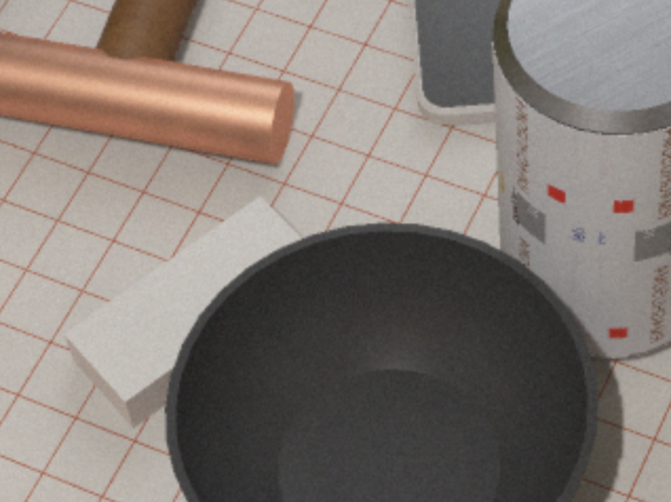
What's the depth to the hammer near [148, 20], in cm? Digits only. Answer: 73.4
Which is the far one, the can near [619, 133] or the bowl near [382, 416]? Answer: bowl
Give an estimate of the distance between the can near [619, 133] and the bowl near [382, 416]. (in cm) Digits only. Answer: 13.3
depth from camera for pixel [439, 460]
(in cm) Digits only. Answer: 66.1
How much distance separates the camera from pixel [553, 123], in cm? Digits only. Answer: 58.5
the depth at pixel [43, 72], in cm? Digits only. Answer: 72.5
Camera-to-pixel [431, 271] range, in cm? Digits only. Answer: 66.8
